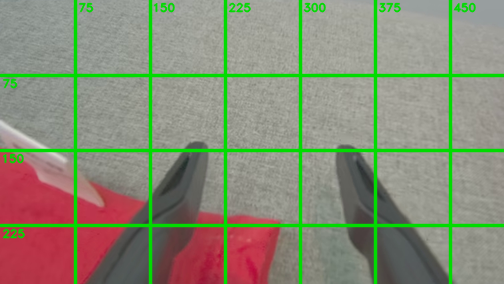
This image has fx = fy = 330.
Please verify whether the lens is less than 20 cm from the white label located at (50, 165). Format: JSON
{"result": true}
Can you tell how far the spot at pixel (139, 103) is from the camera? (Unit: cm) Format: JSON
{"result_cm": 14.5}
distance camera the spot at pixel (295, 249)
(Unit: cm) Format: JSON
{"result_cm": 11.0}
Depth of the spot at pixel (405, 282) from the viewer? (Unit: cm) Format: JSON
{"result_cm": 6.3}
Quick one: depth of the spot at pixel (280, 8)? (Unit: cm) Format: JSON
{"result_cm": 19.7}
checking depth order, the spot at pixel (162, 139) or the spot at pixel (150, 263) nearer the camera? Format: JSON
{"result": "spot at pixel (150, 263)"}
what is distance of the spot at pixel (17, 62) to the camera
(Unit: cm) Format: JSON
{"result_cm": 15.8}
